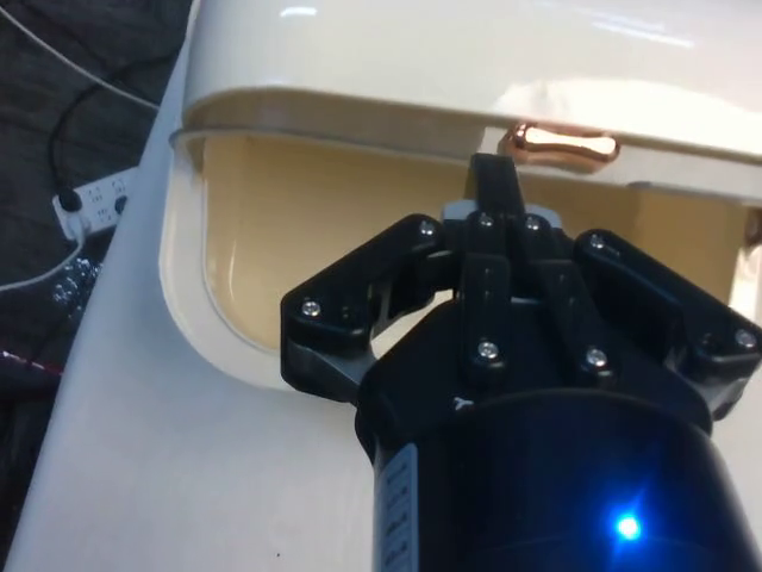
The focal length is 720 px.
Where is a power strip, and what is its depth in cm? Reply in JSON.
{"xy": [104, 196], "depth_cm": 131.4}
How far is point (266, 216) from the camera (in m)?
0.527
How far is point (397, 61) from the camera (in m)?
0.286
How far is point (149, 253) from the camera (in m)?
0.532
